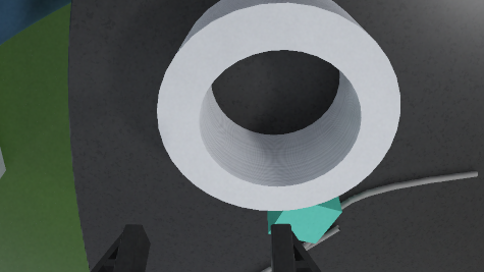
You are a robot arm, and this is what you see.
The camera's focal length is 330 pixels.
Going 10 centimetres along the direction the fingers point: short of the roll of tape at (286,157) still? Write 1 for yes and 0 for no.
0
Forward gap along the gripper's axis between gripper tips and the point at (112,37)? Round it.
11 centimetres.
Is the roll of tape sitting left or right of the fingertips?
Right.
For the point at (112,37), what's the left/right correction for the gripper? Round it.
Left by 6 centimetres.
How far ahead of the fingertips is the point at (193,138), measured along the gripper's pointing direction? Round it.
6 centimetres.
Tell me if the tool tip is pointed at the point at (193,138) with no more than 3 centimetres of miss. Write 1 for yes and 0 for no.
1
